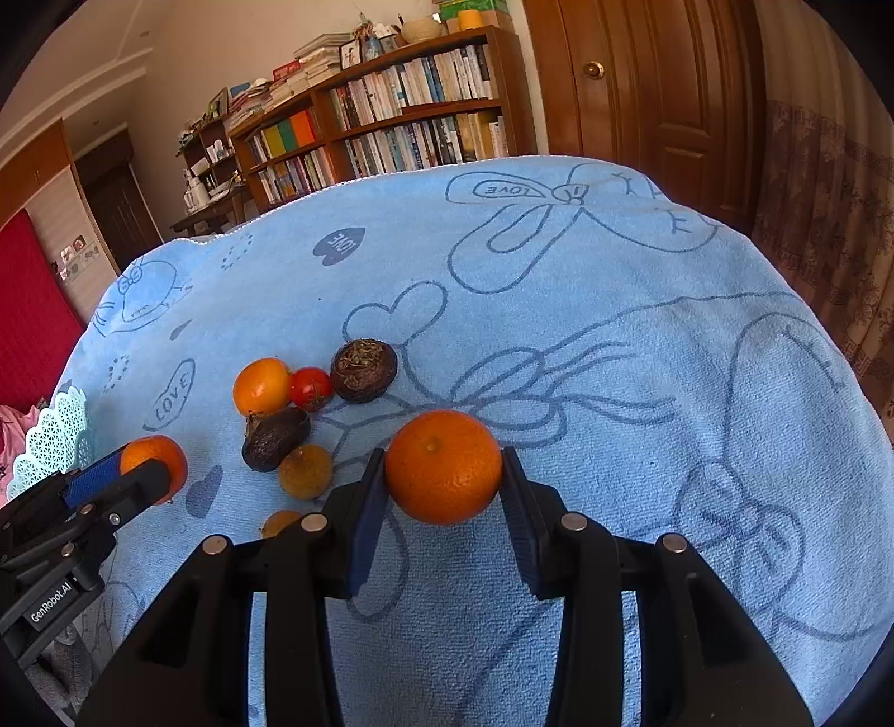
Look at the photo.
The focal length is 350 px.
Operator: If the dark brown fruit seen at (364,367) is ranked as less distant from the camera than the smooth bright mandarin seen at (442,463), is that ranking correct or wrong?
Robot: wrong
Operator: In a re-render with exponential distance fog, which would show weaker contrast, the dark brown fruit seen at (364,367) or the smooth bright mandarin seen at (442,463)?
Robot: the dark brown fruit
